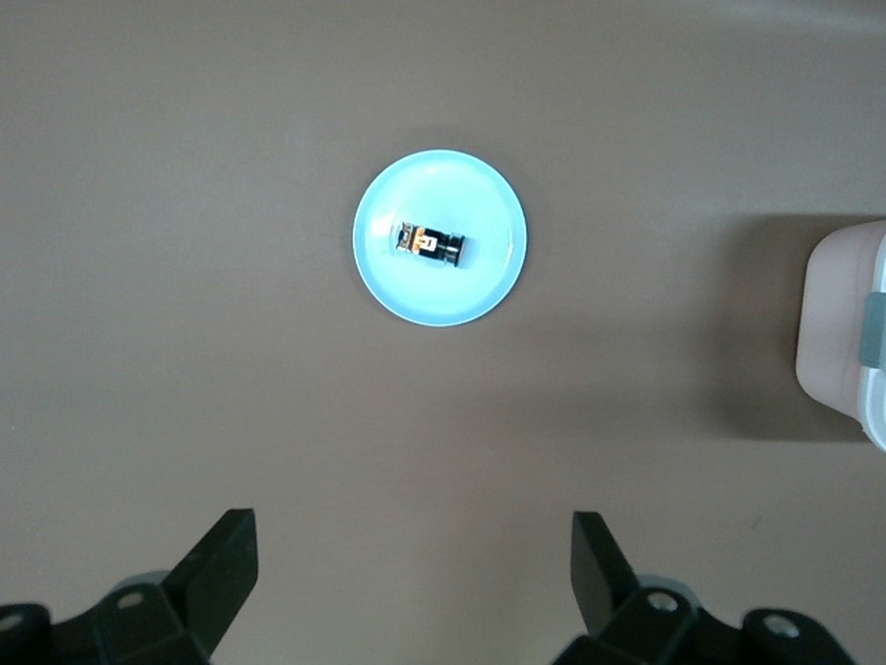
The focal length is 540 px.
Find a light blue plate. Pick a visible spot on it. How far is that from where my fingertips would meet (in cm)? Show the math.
Where the fingertips would meet: at (413, 541), depth ≈ 16.4 cm
Light blue plate: at (450, 193), depth ≈ 57.7 cm
Forward = object depth - fingertip depth = 57.7 - 16.4 = 41.3 cm
Right of the fingertips ≈ 1.4 cm
Down from the fingertips ≈ -21.8 cm
Distance = √(forward² + right² + down²) = √(41.3² + 1.4² + (-21.8)²) = 46.7 cm
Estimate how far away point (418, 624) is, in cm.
65.4
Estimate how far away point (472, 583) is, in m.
0.646
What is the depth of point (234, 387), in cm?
61.4
